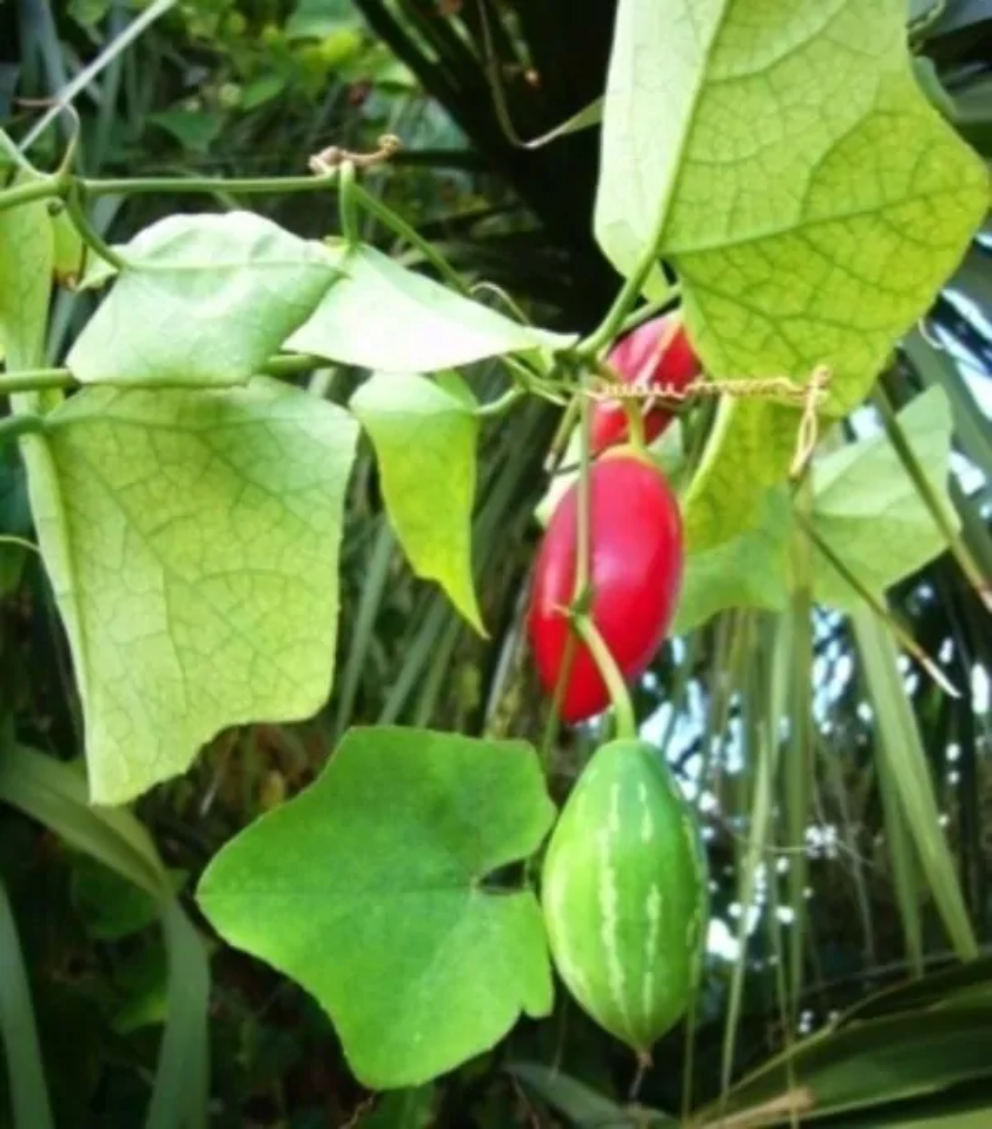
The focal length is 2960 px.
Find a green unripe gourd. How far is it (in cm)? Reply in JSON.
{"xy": [627, 893], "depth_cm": 45.9}
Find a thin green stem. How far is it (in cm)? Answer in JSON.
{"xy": [589, 585], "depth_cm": 52.2}
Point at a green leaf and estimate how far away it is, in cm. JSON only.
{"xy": [192, 564], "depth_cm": 49.1}
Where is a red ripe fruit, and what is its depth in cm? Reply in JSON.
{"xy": [614, 577], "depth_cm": 53.7}
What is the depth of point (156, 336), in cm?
44.5
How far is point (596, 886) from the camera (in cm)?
46.0
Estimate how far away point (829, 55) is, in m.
0.483
